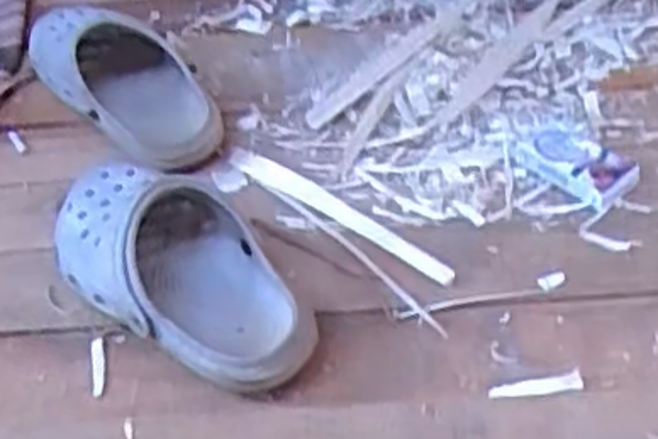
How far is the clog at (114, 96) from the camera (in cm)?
92.4
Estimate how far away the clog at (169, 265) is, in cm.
73.1
